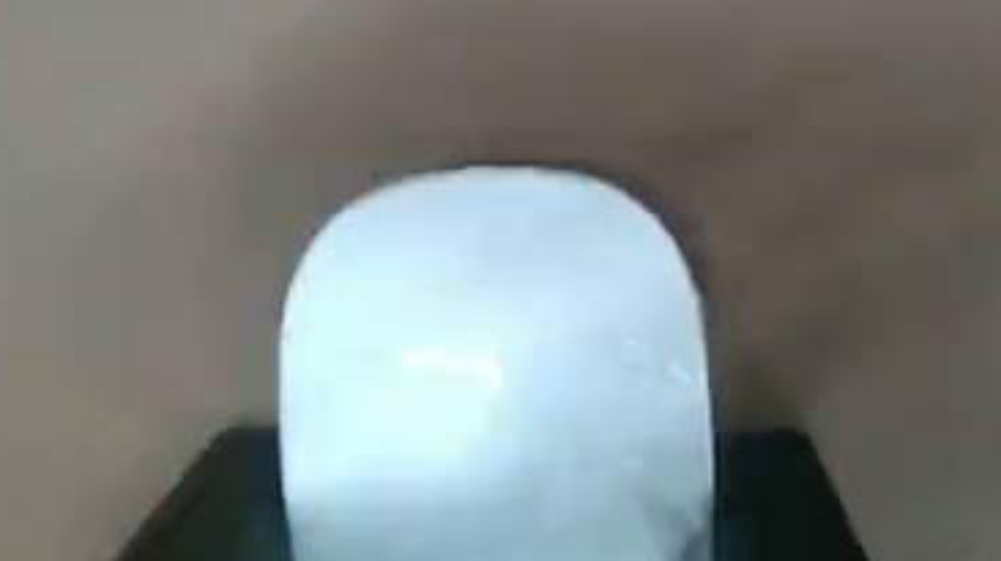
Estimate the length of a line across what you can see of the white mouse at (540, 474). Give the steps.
True size ≈ 5.4 cm
Edge pixels: (283, 474), (712, 474)
Size in pixels = 712 - 283 = 429 px
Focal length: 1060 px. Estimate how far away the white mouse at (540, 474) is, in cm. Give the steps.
Depth = focal length · true size / size in pixels = 1060 · 5.4 / 429 = 13.3 cm
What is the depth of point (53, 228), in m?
0.15
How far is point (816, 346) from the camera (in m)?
0.15
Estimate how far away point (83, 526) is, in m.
0.17
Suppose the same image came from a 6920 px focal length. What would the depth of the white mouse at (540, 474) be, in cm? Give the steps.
Depth = focal length · true size / size in pixels = 6920 · 5.4 / 429 = 87.1 cm
